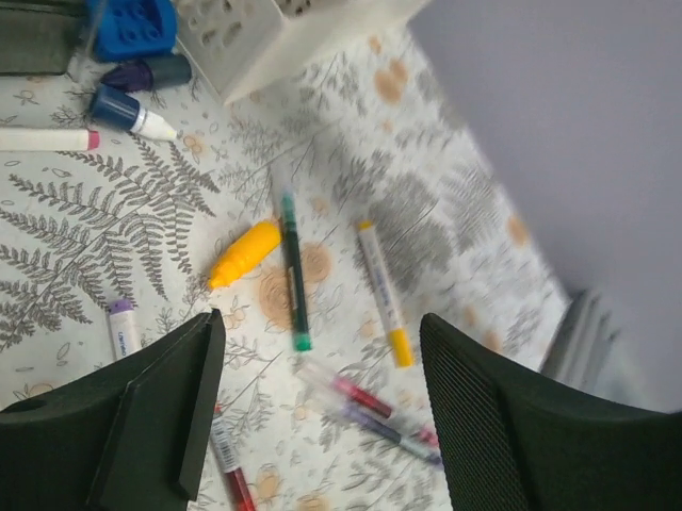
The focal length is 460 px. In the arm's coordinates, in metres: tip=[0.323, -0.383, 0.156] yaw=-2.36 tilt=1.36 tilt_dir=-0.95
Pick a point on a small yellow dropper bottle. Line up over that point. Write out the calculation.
Small yellow dropper bottle: pixel (256, 244)
Where the gripper would land: (163, 379)
Error right in the picture ≈ 0.041 m
Error up in the picture ≈ 0.088 m
Picture right, in the arm's axes = (cos(yaw), sin(yaw)) = (cos(-2.36), sin(-2.36)) = (-0.710, -0.704)
Picture up, in the arm's axes = (-sin(yaw), cos(yaw)) = (0.704, -0.710)
Move = error right × picture right + error up × picture up = 0.041 × (-0.710, -0.704) + 0.088 × (0.704, -0.710) = (0.033, -0.091) m
New position = tip + move = (0.323, -0.383) + (0.033, -0.091) = (0.356, -0.474) m
Distance to move = √(0.033² + (-0.091)²) = 0.097 m
Already lined up (within 0.02 m)? 0.097 ≥ 0.02, so no
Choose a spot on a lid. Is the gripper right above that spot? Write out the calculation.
Lid: pixel (115, 106)
Where the gripper would land: (163, 379)
Error right in the picture ≈ -0.059 m
Error up in the picture ≈ 0.146 m
Picture right, in the arm's axes = (cos(yaw), sin(yaw)) = (cos(-2.36), sin(-2.36)) = (-0.710, -0.704)
Picture up, in the arm's axes = (-sin(yaw), cos(yaw)) = (0.704, -0.710)
Move = error right × picture right + error up × picture up = -0.059 × (-0.710, -0.704) + 0.146 × (0.704, -0.710) = (0.145, -0.062) m
New position = tip + move = (0.323, -0.383) + (0.145, -0.062) = (0.468, -0.445) m
Distance to move = √(0.145² + (-0.062)²) = 0.158 m
Lined up (within 0.02 m)? 0.158 ≥ 0.02, so no
